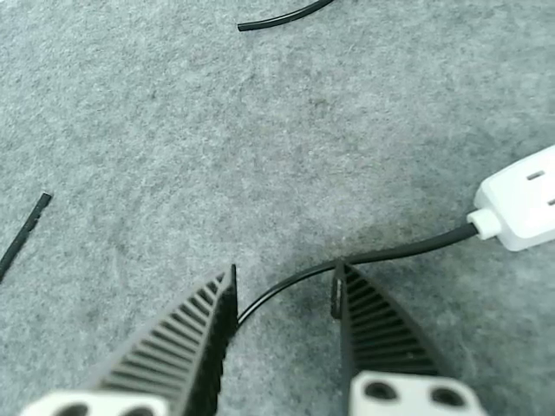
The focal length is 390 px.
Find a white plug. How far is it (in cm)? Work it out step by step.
Pixel: (515, 198)
Opposite edges: (511, 165), (511, 250)
Apparent size = 250 - 165 = 85 px
Real size ≈ 3.2 cm
Distance from the camera = focal length × real size / apparent size = 390 × 3.2 / 85 = 14.7 cm
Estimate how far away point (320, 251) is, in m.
0.176
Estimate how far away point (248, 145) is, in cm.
21.1
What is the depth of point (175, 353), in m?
0.089
